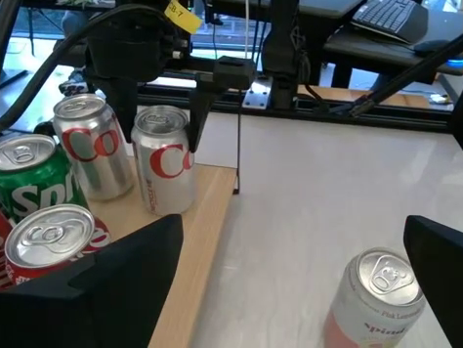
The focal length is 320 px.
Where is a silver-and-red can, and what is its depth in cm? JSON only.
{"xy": [61, 234], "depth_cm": 20.9}
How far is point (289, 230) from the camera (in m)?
0.43
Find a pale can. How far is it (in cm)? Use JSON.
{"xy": [378, 304], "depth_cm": 23.7}
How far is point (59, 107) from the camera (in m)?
0.34
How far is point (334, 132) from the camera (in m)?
0.62
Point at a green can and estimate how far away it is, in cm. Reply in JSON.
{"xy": [32, 181], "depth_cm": 26.5}
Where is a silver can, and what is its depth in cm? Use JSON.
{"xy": [87, 128], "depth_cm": 33.2}
